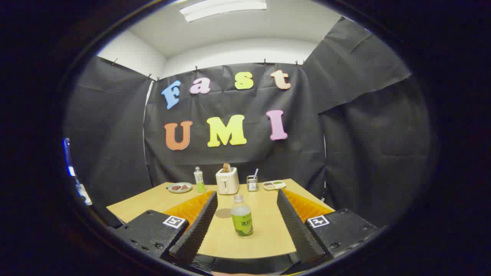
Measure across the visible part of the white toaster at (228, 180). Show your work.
True span ≈ 13.5 cm
Edges: (216, 182), (238, 180)
Span in the image = √((238 - 216)² + (182 - 180)²) = 22 px
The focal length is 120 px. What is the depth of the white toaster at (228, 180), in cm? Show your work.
Distance from the camera = focal length × true span / span in the image = 120 × 13.5 / 22 = 73.6 cm
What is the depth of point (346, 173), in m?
0.73
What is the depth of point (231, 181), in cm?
71.1
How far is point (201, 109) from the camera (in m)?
1.07
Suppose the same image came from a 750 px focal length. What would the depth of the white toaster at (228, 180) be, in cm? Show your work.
Distance from the camera = focal length × true span / span in the image = 750 × 13.5 / 22 = 460.2 cm
